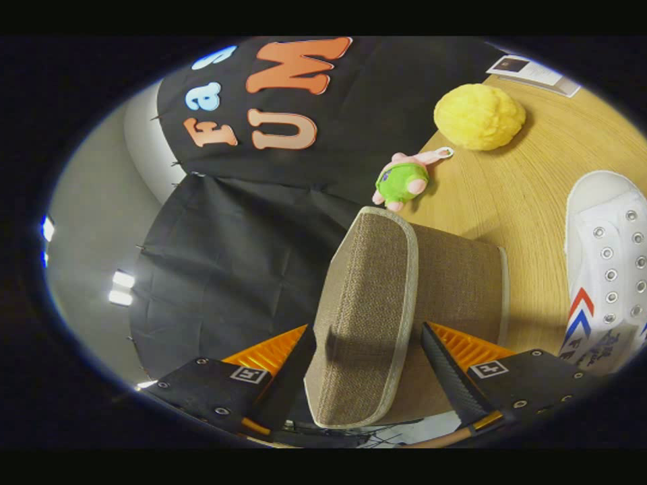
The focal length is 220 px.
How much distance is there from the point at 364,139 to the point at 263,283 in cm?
79.4

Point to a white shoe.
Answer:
(615, 269)

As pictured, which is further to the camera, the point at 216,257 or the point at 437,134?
the point at 216,257

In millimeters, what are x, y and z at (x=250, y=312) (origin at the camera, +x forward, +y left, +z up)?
(913, 341, -348)

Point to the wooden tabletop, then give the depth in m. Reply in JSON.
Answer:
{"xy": [521, 202], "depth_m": 0.164}

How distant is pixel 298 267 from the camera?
101.4cm

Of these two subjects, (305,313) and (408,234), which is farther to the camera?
(305,313)

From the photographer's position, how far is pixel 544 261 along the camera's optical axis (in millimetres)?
119

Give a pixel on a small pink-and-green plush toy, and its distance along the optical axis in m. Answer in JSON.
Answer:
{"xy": [405, 180], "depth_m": 0.421}

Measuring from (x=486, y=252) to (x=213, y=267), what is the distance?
3.433 feet

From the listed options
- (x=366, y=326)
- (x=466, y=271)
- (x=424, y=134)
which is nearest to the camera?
(x=366, y=326)

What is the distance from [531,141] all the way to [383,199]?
15.88 inches

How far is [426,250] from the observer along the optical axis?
0.518ft

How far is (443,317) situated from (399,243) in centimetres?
7.5

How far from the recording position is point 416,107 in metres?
0.493

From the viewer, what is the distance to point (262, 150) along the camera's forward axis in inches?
33.44

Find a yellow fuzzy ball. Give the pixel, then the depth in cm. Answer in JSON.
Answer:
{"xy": [479, 116], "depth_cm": 16.2}

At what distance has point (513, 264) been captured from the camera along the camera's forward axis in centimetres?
15.9

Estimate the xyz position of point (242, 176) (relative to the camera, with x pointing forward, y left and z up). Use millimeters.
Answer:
(1053, 431, 391)

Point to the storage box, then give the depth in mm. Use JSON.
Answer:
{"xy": [461, 289], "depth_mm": 151}

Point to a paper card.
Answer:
(534, 73)

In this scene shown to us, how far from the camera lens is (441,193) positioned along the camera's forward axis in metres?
0.377

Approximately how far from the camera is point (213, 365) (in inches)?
3.07
